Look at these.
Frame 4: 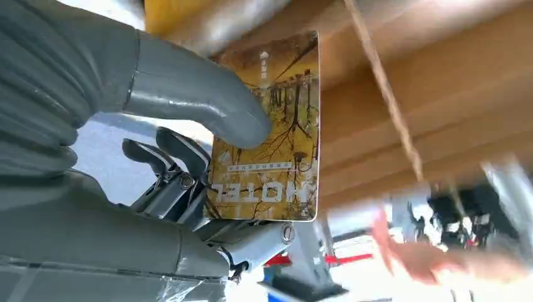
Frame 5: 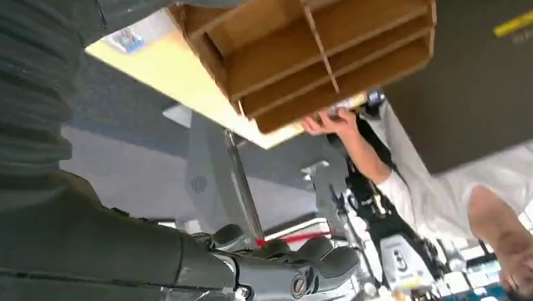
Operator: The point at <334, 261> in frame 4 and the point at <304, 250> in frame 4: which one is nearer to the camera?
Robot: The point at <304, 250> in frame 4.
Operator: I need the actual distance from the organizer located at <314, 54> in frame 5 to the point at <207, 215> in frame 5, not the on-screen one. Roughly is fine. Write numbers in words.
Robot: One hundred thirty-four centimetres.
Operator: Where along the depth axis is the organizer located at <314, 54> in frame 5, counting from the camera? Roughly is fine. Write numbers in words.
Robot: Twenty-eight centimetres.
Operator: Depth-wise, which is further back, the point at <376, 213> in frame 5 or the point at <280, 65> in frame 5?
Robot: The point at <376, 213> in frame 5.
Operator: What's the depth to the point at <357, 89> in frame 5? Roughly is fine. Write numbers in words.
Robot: Thirty-one centimetres.
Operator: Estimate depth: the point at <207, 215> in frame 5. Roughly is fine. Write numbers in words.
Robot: One hundred fifty-one centimetres.
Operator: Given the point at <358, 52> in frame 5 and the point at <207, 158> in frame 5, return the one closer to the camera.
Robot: The point at <358, 52> in frame 5.
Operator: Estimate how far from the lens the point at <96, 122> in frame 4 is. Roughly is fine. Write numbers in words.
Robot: One hundred fifty-one centimetres.
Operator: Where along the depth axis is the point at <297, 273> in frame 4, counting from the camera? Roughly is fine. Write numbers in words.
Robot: One hundred thirty-two centimetres.
